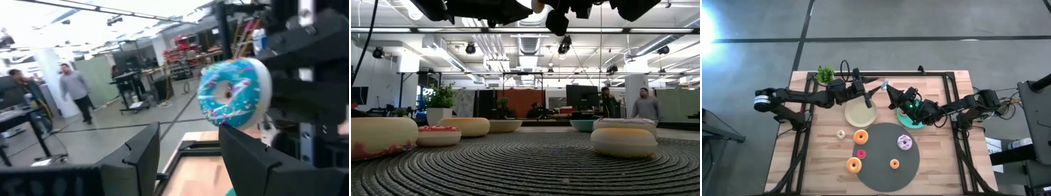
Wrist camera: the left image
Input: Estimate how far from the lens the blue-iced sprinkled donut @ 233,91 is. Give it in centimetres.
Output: 10.2 centimetres
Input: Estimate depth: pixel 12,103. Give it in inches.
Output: 87.8 inches
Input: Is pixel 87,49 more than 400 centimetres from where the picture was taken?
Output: Yep
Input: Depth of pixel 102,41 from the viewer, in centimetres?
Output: 548.9 centimetres
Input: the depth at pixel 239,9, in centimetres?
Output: 84.1 centimetres
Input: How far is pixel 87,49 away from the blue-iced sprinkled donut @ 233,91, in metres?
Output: 6.115 metres
